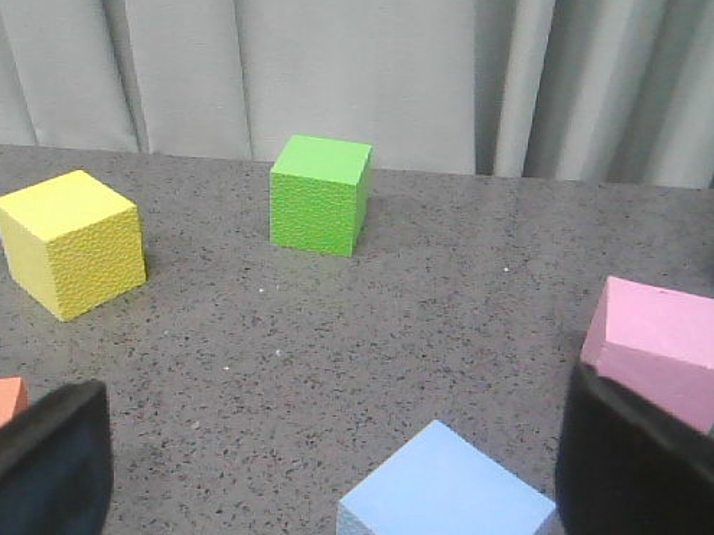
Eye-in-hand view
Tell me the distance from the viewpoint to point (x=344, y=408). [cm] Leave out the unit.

38.8

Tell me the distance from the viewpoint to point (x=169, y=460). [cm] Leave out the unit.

35.2

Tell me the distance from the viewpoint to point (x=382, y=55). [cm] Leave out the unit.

56.3

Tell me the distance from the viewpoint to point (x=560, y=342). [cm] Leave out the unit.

44.7

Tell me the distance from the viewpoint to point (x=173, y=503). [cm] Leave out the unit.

33.2

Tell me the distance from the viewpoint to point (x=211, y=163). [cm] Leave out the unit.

60.4

